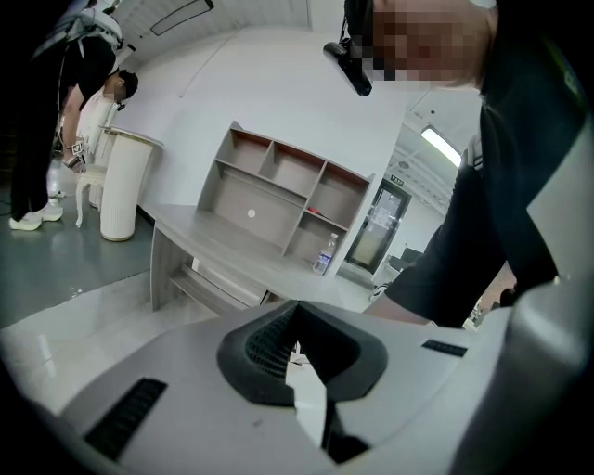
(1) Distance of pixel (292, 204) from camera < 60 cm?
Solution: No
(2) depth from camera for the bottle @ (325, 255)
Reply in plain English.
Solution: Depth: 68.2 cm.
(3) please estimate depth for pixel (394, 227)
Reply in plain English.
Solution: Roughly 332.9 cm from the viewpoint.
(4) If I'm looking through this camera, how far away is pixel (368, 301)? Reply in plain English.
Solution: Depth: 250.8 cm.
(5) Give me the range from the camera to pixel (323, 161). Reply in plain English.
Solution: The camera is 65.3 cm from pixel (323, 161).
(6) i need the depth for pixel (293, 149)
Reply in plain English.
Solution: Approximately 65.9 cm.
